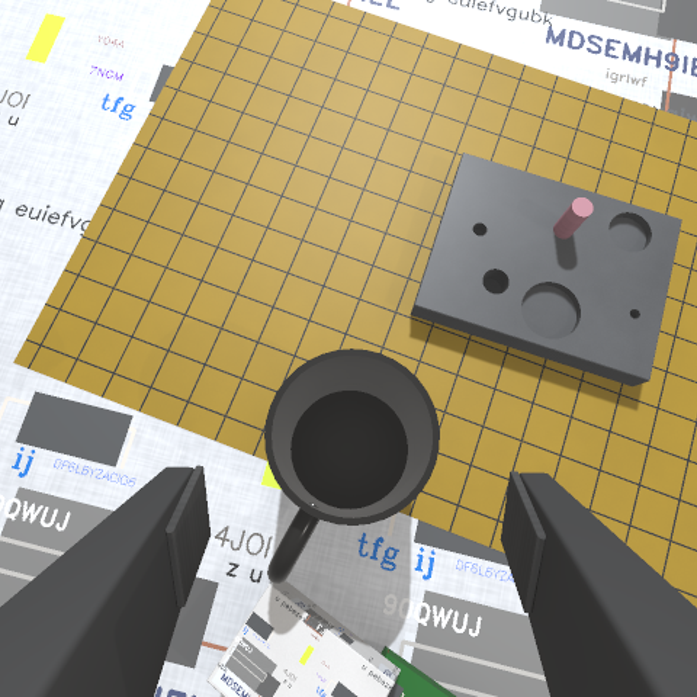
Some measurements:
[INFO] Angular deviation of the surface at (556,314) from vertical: 90°
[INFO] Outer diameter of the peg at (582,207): 0.5 in
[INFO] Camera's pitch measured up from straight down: 14°
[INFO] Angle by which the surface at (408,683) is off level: 0°
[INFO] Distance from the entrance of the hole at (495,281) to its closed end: 0.6 in
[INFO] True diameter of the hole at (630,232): 1.1 in
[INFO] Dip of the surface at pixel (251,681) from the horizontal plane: 12°
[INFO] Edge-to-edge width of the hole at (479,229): 0.3 in
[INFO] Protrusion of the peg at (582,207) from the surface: 1.1 in
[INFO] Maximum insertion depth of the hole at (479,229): 0.3 in
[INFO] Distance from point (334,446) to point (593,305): 6.9 in
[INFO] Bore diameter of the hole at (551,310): 1.4 in
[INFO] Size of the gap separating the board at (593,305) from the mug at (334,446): 2.1 in
